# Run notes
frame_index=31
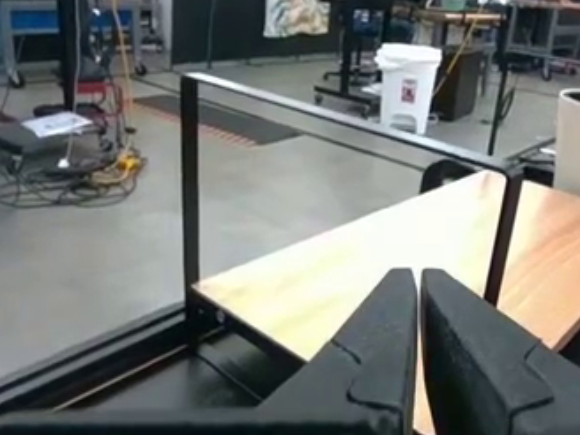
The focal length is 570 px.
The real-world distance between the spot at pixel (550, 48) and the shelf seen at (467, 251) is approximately 4.6 m.
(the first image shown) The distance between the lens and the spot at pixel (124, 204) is 2.8 m.
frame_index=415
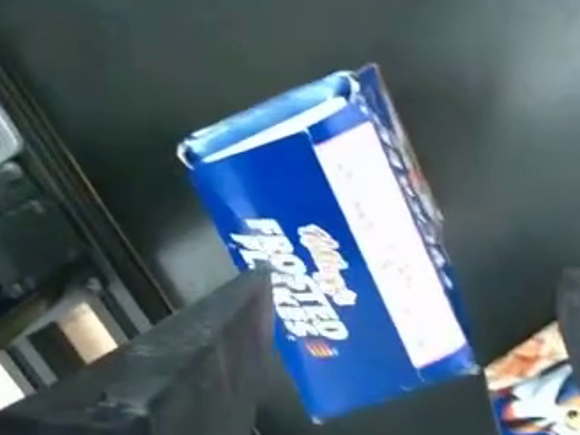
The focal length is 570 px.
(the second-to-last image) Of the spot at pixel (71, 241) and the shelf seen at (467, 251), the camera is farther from the spot at pixel (71, 241).
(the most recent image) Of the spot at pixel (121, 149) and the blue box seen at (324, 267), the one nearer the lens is the blue box seen at (324, 267).
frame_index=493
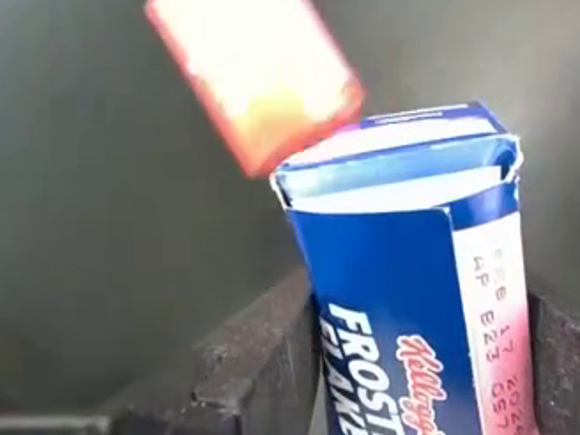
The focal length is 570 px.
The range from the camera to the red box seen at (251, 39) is 0.2 m.
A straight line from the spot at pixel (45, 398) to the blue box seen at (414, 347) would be 0.3 m long.
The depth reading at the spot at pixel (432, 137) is 0.1 m.
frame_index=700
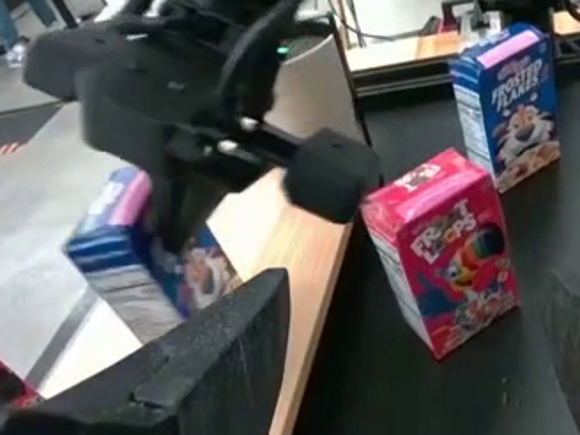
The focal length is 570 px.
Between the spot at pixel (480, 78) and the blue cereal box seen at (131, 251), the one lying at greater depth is the spot at pixel (480, 78).
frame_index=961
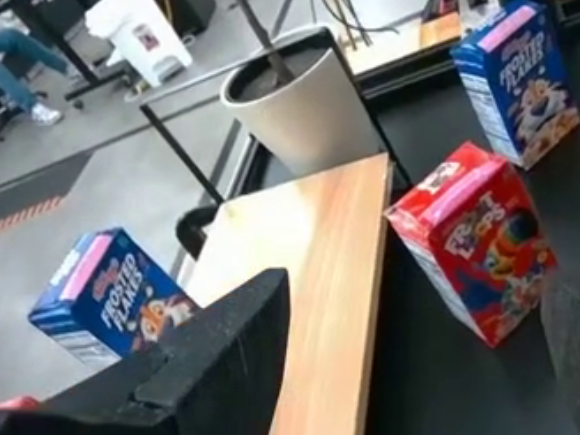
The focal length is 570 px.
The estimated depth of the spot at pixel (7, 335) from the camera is 2.7 m.
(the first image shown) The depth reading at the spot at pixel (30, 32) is 4.2 m.
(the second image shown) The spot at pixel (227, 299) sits 0.1 m from the camera.
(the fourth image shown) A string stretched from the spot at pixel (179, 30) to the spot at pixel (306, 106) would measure 0.3 m.
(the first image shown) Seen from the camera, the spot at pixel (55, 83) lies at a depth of 4.4 m.
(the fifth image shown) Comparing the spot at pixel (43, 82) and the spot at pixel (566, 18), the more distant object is the spot at pixel (43, 82).
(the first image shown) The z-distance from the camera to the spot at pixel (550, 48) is 4.4 m.
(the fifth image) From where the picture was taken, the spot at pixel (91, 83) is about 4.5 m away.
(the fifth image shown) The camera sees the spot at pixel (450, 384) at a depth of 0.4 m.
